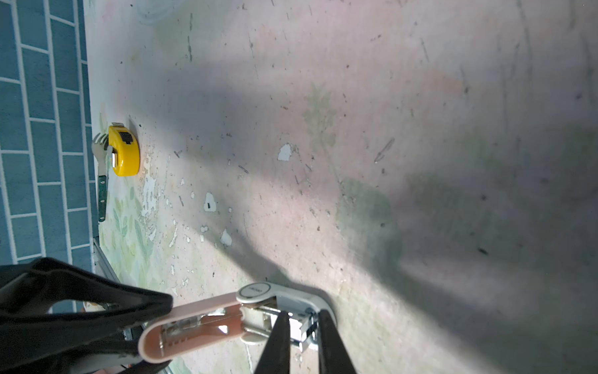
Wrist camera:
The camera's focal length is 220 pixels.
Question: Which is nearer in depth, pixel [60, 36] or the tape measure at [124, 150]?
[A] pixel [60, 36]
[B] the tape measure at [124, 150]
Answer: B

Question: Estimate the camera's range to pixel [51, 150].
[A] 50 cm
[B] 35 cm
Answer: A

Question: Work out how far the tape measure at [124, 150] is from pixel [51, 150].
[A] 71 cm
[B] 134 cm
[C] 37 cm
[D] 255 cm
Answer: C

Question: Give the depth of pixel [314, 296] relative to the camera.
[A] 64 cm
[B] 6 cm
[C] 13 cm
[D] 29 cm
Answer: C

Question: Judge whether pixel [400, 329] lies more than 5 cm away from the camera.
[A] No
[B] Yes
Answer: B

